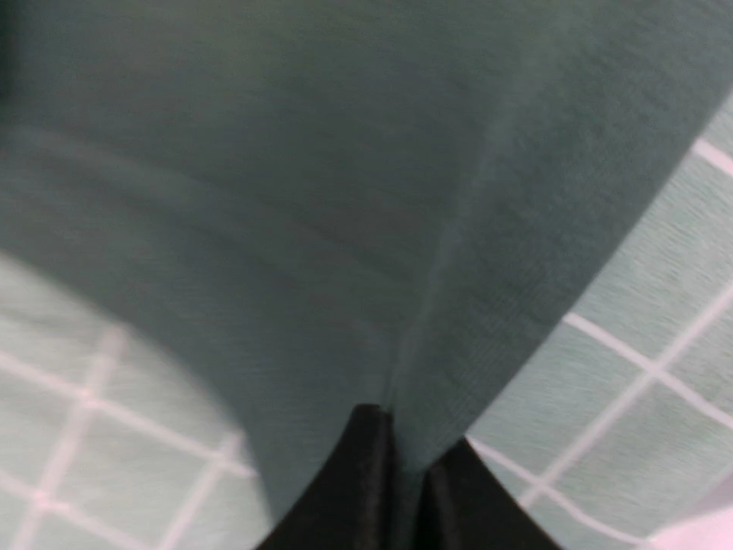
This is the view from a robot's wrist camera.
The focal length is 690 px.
<question>Which of the surface at (649, 354) and the surface at (557, 517) is at the front, depth-wise?</question>
<answer>the surface at (649, 354)</answer>
<question>Which of the surface at (708, 159) and the surface at (693, 366) is at the front, depth-wise?</question>
<answer>the surface at (708, 159)</answer>
<question>Which of the surface at (185, 409) and the surface at (303, 282) is at the front, depth-wise?</question>
<answer>the surface at (303, 282)</answer>
<question>Guess how far the surface at (163, 205) is from the lens.</question>
<answer>156 millimeters</answer>
